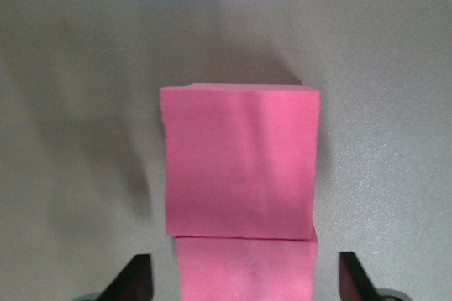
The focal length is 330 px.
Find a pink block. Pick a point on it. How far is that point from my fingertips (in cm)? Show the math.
Where the fingertips would meet: at (246, 257), depth ≈ 16.4 cm
Pink block: at (240, 140), depth ≈ 12.3 cm
Ahead = object depth − fingertip depth = 12.3 − 16.4 = -4.1 cm
Right of the fingertips ≈ 0.1 cm
Down from the fingertips ≈ -5.9 cm
Total distance = √(ahead² + right² + down²) = √((-4.1)² + 0.1² + (-5.9)²) = 7.2 cm
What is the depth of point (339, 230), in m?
0.193
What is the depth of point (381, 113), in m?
0.178
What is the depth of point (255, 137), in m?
0.123
